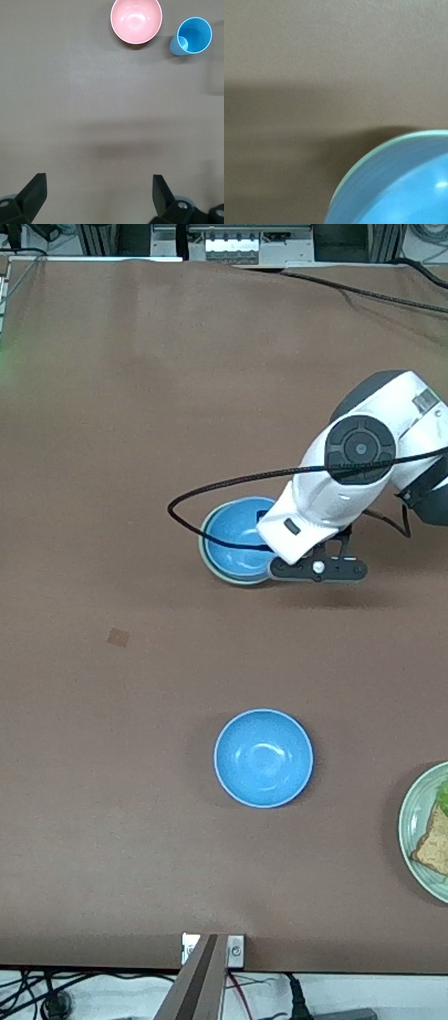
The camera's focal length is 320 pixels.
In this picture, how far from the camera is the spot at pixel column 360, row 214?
Looks like 0.154 meters.
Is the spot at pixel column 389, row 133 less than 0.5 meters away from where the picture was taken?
yes
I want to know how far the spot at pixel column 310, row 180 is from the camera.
That's 0.238 meters.
